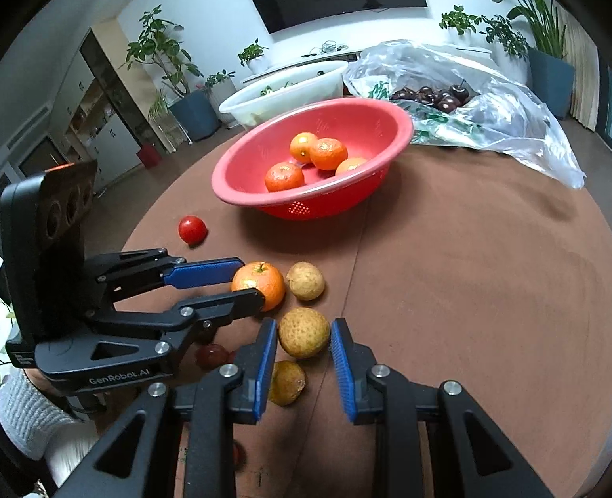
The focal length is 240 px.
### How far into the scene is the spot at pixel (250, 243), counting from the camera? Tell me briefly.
Around 0.231 m.

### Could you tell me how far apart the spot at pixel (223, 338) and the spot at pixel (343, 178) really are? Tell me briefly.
It comes to 0.146 m.

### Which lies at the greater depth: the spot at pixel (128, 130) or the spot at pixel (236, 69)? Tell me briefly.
It's the spot at pixel (128, 130).

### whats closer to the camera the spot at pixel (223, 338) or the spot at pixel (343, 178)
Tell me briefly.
The spot at pixel (343, 178) is closest.

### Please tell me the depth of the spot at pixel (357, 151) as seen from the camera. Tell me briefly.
Estimated at 0.262 m.

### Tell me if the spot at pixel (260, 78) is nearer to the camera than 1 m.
no

